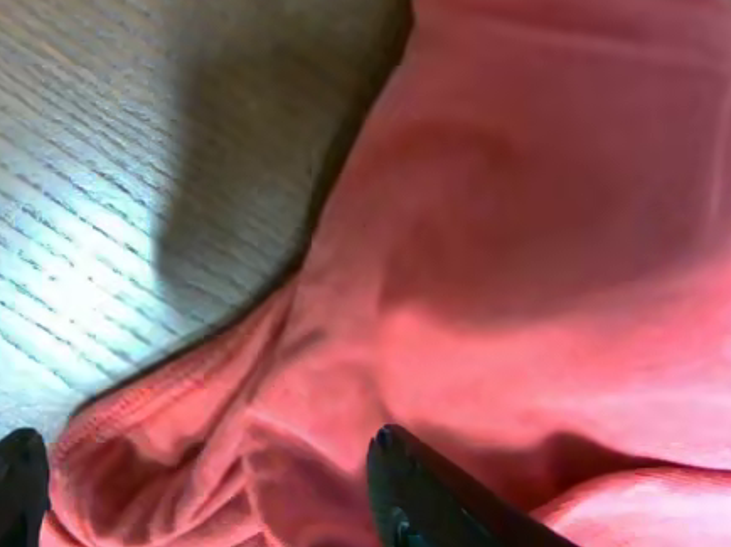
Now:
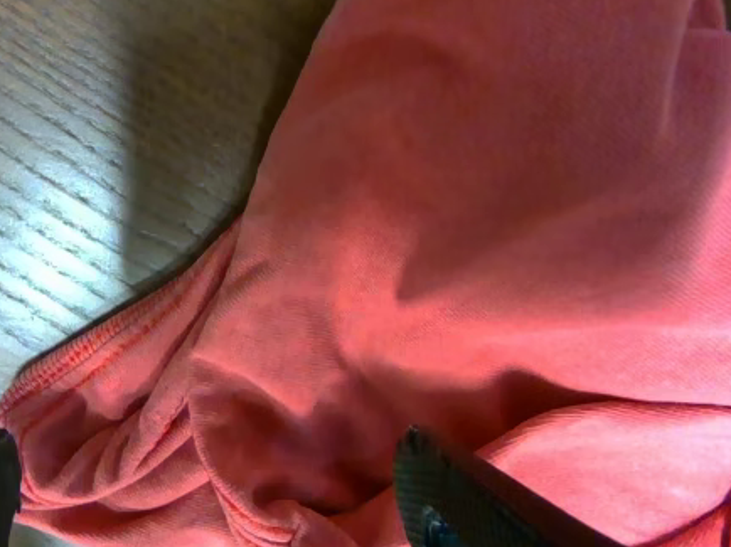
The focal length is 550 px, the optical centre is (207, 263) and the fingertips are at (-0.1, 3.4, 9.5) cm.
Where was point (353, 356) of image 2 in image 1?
[403, 416]
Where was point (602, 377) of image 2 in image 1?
[656, 443]
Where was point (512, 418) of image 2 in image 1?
[565, 480]
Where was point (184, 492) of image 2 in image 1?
[234, 543]
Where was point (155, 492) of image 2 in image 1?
[206, 542]
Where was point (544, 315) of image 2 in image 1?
[595, 382]
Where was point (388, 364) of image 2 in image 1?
[437, 423]
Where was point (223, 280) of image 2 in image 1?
[277, 341]
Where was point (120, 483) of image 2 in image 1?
[174, 533]
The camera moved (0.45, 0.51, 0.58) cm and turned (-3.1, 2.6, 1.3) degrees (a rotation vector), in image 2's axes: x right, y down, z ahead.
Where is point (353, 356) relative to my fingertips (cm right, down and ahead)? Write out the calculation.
Same point in image 1: (403, 416)
Lens distortion: small, but the point shifts too little to triangulate reliably
Depth by eye ≈ 12.4 cm
Right of the camera = (x − centre x) × depth ÷ focal length = (353 − 207) × 12.4 ÷ 550 = 3.3 cm
Down from the camera = (y − centre y) × depth ÷ focal length = (356 − 263) × 12.4 ÷ 550 = 2.1 cm
From the fingertips = (right, down, depth) − fingertips = (3.3, 2.1, 12.4) − (-0.1, 3.4, 9.5) = (3.4, -1.3, 2.9) cm
Would the fingertips close on that exact spot? no
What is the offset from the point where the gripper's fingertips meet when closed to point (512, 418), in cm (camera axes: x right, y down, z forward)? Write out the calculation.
Same point in image 1: (565, 480)
Lens distortion: small, but the point shifts too little to triangulate reliably
Depth by eye ≈ 12.8 cm
Right of the camera = (x − centre x) × depth ÷ focal length = (512 − 207) × 12.8 ÷ 550 = 7.1 cm
Down from the camera = (y − centre y) × depth ÷ focal length = (418 − 263) × 12.8 ÷ 550 = 3.6 cm
From the fingertips = (right, down, depth) − fingertips = (7.1, 3.6, 12.8) − (-0.1, 3.4, 9.5) = (7.2, 0.2, 3.3) cm
Would the fingertips close on that exact spot? no
